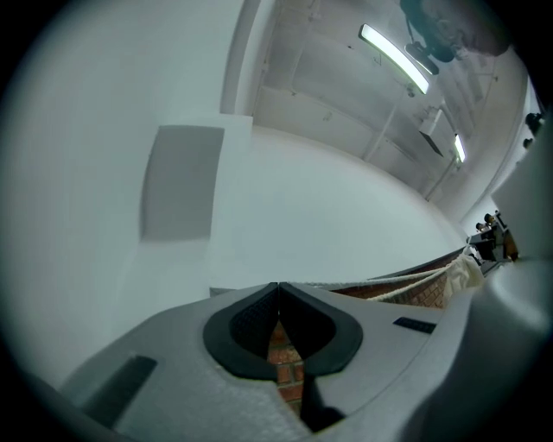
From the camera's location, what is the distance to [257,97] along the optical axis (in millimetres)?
1133

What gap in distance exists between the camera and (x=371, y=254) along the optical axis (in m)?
0.391

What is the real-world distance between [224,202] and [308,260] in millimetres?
291

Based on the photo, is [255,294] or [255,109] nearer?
[255,294]

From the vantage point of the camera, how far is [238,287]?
23.8 centimetres

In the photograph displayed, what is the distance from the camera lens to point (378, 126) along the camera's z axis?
1.462 m

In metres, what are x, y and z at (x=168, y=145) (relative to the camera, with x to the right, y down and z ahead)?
(-0.210, -0.144, 0.195)

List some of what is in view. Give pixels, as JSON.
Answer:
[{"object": "bag", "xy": [463, 271]}]

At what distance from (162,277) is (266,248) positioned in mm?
224

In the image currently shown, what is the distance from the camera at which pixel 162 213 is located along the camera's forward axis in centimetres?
20.5

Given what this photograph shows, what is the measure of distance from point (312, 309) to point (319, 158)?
1.119 meters

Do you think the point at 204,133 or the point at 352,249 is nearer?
the point at 204,133

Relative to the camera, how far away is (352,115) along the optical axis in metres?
1.408

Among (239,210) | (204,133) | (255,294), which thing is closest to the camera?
(255,294)

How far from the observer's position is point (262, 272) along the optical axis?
271mm

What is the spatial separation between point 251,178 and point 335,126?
1.658 metres

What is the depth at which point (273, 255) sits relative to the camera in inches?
12.05

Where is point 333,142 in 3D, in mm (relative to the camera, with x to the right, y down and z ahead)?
(800, -1053, 1588)
